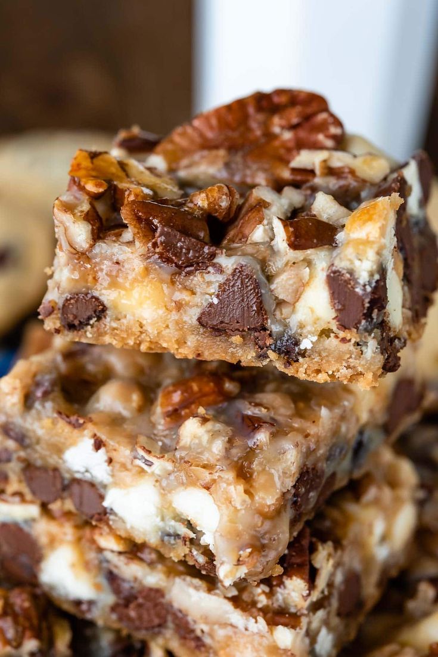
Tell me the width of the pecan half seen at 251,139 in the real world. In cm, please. 1.4
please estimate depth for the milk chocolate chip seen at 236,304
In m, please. 0.157
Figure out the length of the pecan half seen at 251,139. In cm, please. 2.8
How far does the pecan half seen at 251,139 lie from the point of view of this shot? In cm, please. 18.6
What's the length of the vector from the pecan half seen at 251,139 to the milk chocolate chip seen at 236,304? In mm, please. 40
